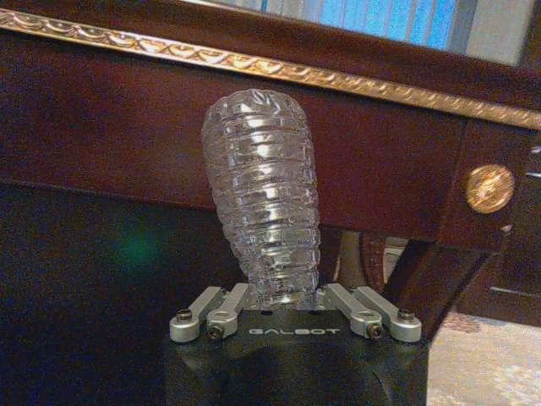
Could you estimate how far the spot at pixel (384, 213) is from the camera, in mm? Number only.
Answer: 295
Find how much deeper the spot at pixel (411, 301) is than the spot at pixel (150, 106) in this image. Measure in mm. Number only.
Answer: 100
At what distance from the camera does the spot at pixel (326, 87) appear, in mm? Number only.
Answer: 256
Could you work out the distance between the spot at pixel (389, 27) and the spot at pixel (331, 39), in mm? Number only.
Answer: 2800
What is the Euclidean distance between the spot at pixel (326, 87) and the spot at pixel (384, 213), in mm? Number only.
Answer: 121
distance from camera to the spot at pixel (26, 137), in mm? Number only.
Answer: 245
